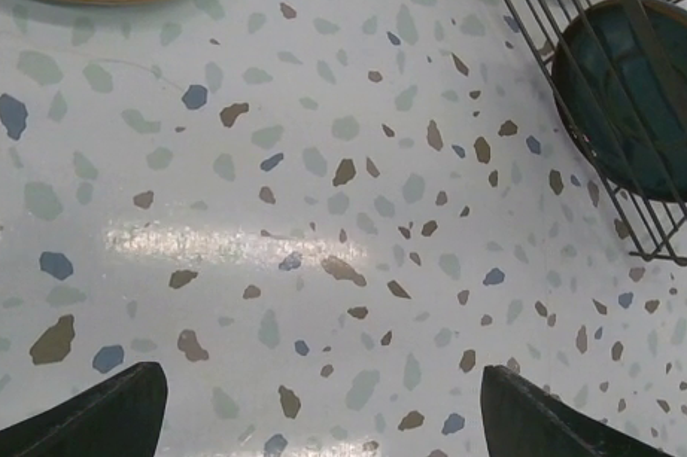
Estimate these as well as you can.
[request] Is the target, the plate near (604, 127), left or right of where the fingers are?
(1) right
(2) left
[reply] (1) right
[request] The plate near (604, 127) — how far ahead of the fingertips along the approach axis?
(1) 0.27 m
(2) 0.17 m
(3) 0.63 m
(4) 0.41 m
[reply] (1) 0.27 m
